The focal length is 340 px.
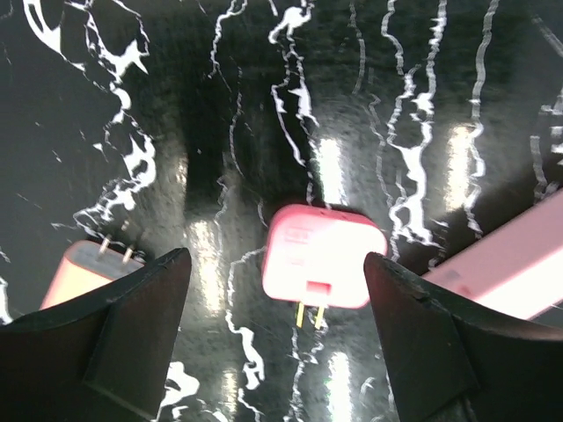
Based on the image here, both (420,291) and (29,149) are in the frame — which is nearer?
(420,291)

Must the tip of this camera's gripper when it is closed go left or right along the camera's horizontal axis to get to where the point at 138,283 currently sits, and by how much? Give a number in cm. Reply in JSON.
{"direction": "left", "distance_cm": 4.0}

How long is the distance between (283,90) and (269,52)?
0.020m

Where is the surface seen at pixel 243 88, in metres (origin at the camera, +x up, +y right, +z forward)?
(0.064, -0.020, 0.174)

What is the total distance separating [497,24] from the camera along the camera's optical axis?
0.569 feet

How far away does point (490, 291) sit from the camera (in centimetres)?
17.9

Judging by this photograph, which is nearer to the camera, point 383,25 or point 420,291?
point 420,291

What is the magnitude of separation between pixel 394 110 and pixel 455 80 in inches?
1.40

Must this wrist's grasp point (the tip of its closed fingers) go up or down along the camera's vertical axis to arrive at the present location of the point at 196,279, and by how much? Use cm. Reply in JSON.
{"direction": "down", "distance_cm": 2.0}

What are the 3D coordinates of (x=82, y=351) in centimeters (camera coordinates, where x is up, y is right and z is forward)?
(-2.8, -4.1, 6.9)

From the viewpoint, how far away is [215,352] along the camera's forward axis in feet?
0.745

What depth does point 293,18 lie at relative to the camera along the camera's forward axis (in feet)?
0.542

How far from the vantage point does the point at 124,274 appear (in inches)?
7.20

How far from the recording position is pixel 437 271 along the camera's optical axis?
208 mm

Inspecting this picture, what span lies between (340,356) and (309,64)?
18.8 centimetres

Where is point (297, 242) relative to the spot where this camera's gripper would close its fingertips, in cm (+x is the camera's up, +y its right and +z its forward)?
(0.4, 1.0, 3.5)

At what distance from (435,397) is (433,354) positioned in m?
0.010

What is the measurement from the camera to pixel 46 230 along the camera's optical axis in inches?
7.47

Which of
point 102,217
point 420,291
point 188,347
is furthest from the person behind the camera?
point 188,347

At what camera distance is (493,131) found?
19.2 centimetres

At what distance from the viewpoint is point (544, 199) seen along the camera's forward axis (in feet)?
0.687

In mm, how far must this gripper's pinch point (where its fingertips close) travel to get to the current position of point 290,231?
35

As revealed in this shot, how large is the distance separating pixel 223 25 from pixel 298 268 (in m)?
0.129

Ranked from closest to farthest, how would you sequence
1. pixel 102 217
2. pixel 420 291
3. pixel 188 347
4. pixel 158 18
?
pixel 420 291
pixel 158 18
pixel 102 217
pixel 188 347

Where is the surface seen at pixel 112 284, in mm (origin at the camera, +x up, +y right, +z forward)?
(-20, -50, 99)

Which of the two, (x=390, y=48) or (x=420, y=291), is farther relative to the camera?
(x=390, y=48)

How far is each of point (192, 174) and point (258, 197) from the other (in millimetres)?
38
